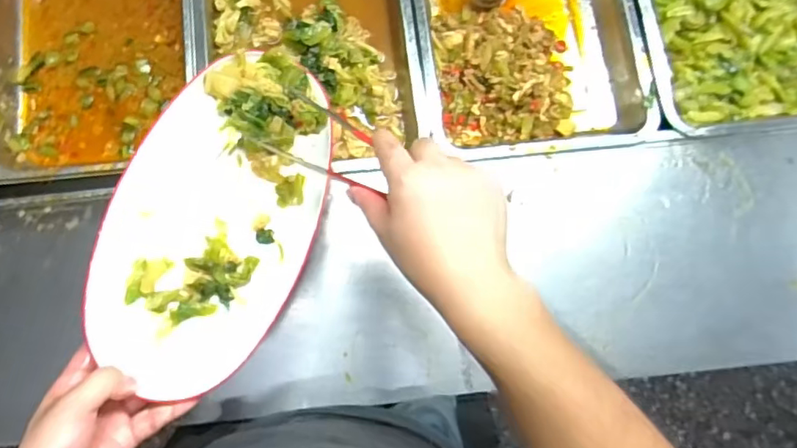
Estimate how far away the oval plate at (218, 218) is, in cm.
51.8
